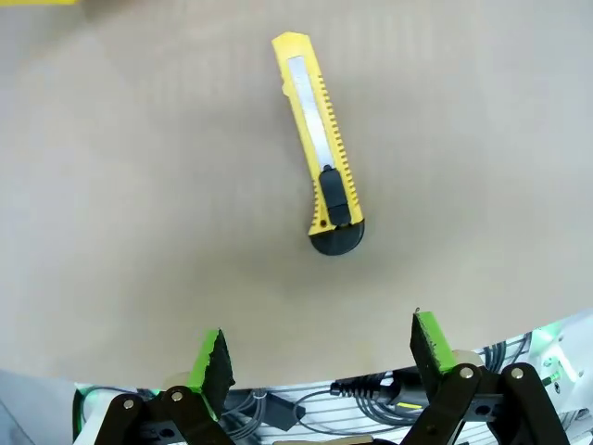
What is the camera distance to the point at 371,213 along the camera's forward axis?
0.221 m

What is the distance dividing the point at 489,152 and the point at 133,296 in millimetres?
298

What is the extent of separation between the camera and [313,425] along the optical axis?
49.3 cm

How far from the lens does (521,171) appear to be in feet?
0.661

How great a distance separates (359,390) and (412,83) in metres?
0.390

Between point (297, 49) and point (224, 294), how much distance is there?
18.0cm

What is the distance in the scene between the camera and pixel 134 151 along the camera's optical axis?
8.59 inches

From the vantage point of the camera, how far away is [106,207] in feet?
0.767

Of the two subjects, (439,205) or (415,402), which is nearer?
(439,205)

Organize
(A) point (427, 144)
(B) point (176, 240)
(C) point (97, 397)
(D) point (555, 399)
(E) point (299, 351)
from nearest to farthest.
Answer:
(A) point (427, 144), (B) point (176, 240), (E) point (299, 351), (D) point (555, 399), (C) point (97, 397)

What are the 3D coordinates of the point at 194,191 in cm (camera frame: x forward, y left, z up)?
(22.4, 7.0, 2.3)

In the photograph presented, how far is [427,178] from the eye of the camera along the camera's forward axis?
0.688ft

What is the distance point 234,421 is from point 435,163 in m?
0.482

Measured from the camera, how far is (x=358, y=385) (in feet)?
1.377

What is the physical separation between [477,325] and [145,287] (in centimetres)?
27.8

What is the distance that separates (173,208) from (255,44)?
0.413ft

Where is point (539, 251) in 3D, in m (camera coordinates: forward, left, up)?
(0.220, -0.197, -0.022)

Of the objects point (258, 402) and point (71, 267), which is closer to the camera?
point (71, 267)

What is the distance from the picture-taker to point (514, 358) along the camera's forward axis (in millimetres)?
421

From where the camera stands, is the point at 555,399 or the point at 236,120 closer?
the point at 236,120

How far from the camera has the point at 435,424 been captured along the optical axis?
2.68 inches

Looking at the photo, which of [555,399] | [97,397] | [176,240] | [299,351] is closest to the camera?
[176,240]

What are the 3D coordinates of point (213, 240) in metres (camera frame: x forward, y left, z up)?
(0.235, 0.058, -0.011)
